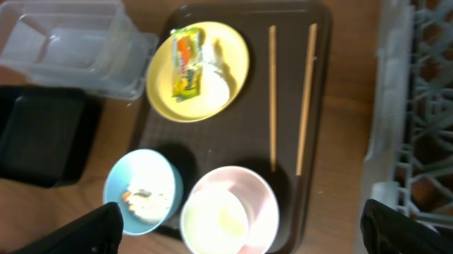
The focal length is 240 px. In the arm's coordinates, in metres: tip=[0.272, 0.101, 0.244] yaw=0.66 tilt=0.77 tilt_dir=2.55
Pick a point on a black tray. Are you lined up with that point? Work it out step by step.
Black tray: at (225, 140)
Spot straight below the gripper: (291, 212)
Gap right in the image ≈ -0.096 m
Gap up in the image ≈ 0.103 m
Image right, in the arm's axes = (cos(yaw), sin(yaw)) = (cos(0.66), sin(0.66)) = (0.790, 0.613)
Image up, in the arm's axes = (-sin(yaw), cos(yaw)) = (-0.613, 0.790)
Move = gap right × image right + gap up × image up = -0.096 × (0.790, 0.613) + 0.103 × (-0.613, 0.790) = (-0.139, 0.023) m
Target = tip + move = (0.272, 0.101) + (-0.139, 0.023) = (0.133, 0.124) m
Distance to move = √((-0.139)² + 0.023²) = 0.141 m
Lined up (within 0.02 m)? 0.141 ≥ 0.02, so no
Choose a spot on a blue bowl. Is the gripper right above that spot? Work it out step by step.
Blue bowl: at (143, 161)
Spot straight below the gripper: (291, 212)
Gap right in the image ≈ -0.219 m
Gap up in the image ≈ 0.071 m
Image right, in the arm's axes = (cos(yaw), sin(yaw)) = (cos(0.66), sin(0.66)) = (0.790, 0.613)
Image up, in the arm's axes = (-sin(yaw), cos(yaw)) = (-0.613, 0.790)
Move = gap right × image right + gap up × image up = -0.219 × (0.790, 0.613) + 0.071 × (-0.613, 0.790) = (-0.217, -0.078) m
Target = tip + move = (0.272, 0.101) + (-0.217, -0.078) = (0.055, 0.023) m
Distance to move = √((-0.217)² + (-0.078)²) = 0.231 m
Lined up (within 0.02 m)? 0.231 ≥ 0.02, so no
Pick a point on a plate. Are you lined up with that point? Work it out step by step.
Plate: at (191, 110)
Spot straight below the gripper: (291, 212)
Gap right in the image ≈ -0.155 m
Gap up in the image ≈ 0.158 m
Image right, in the arm's axes = (cos(yaw), sin(yaw)) = (cos(0.66), sin(0.66)) = (0.790, 0.613)
Image up, in the arm's axes = (-sin(yaw), cos(yaw)) = (-0.613, 0.790)
Move = gap right × image right + gap up × image up = -0.155 × (0.790, 0.613) + 0.158 × (-0.613, 0.790) = (-0.219, 0.030) m
Target = tip + move = (0.272, 0.101) + (-0.219, 0.030) = (0.053, 0.131) m
Distance to move = √((-0.219)² + 0.030²) = 0.221 m
Lined up (within 0.02 m)? 0.221 ≥ 0.02, so no
